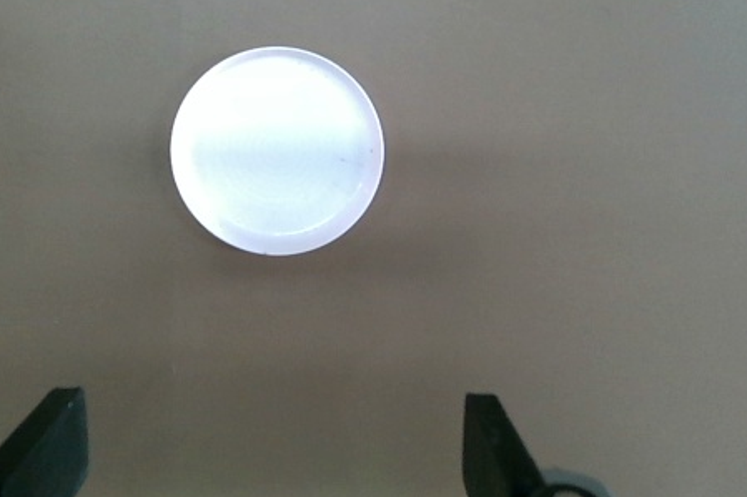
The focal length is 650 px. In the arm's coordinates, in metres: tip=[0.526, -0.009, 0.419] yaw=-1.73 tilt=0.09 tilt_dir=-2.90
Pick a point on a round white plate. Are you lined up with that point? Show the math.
Round white plate: at (277, 133)
Going straight down, the gripper lands at: (290, 149)
Error right in the image: about -0.012 m
Error up in the image: about 0.014 m
Image right, in the arm's axes = (cos(yaw), sin(yaw)) = (cos(-1.73), sin(-1.73)) = (-0.159, -0.987)
Image up, in the arm's axes = (-sin(yaw), cos(yaw)) = (0.987, -0.159)
Move = error right * image right + error up * image up = -0.012 * (-0.159, -0.987) + 0.014 * (0.987, -0.159) = (0.016, 0.010) m
Goal = tip + move = (0.526, -0.009) + (0.016, 0.010) = (0.542, 0.001) m
Distance to move = sqrt(0.016^2 + 0.010^2) = 0.019 m
Lined up (within 0.02 m)? 0.019 < 0.02, so yes
